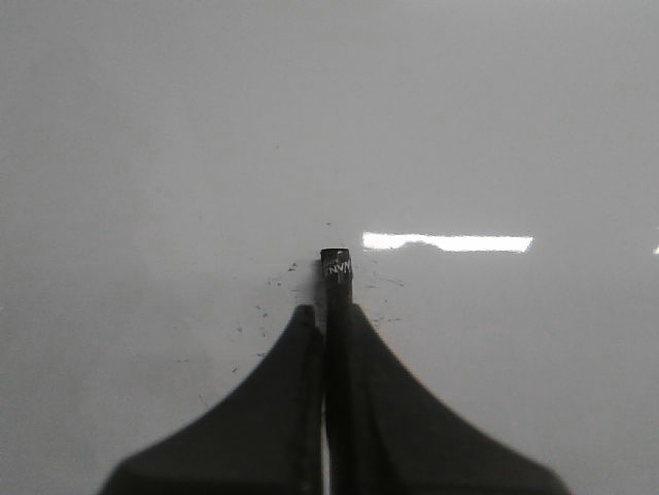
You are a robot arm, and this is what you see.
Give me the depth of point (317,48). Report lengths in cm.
38.4 cm.
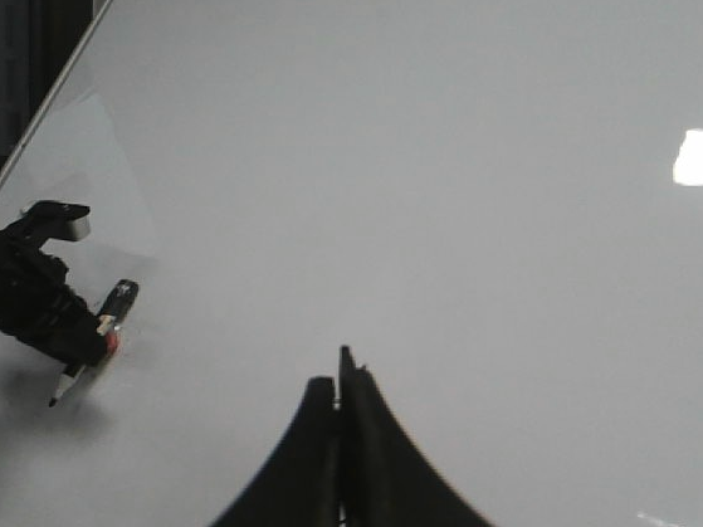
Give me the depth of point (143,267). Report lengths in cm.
65.1 cm.
